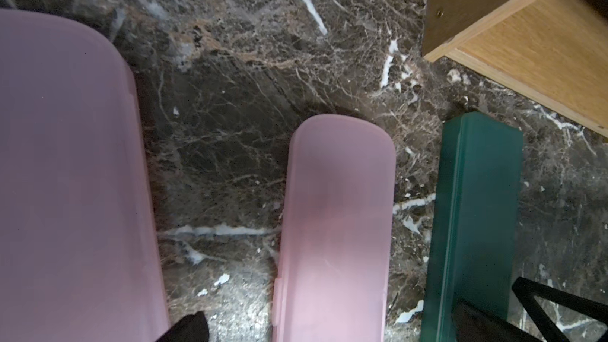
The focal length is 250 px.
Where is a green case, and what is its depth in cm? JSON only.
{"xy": [481, 151], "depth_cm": 20.0}
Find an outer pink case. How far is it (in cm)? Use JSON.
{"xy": [332, 281], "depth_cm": 15.6}
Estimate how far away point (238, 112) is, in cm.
15.2
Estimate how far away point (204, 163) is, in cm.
14.4
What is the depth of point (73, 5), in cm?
12.3
